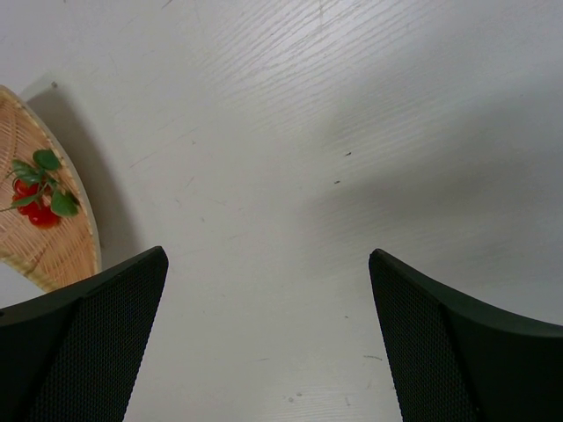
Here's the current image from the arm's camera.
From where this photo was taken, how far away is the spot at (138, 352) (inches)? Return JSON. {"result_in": 4.9}
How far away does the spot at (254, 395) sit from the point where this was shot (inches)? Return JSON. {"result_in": 15.0}
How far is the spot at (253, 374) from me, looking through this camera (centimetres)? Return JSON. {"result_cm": 36.7}
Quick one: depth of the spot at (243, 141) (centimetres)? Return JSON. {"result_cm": 26.0}
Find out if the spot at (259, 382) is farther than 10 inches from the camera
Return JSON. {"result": true}
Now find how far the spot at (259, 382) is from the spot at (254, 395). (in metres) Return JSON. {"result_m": 0.025}
